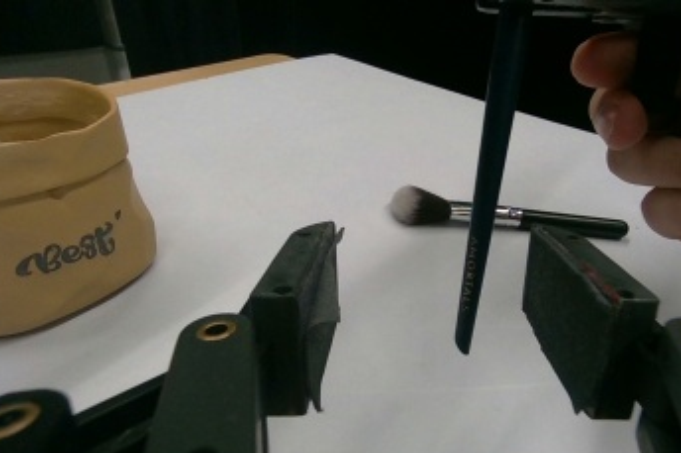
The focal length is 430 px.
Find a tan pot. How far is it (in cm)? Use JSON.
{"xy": [62, 222], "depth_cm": 15.7}
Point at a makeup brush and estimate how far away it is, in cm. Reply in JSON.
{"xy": [420, 208], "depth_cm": 25.8}
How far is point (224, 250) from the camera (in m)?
0.23
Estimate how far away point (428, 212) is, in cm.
26.0
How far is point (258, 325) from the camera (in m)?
0.07
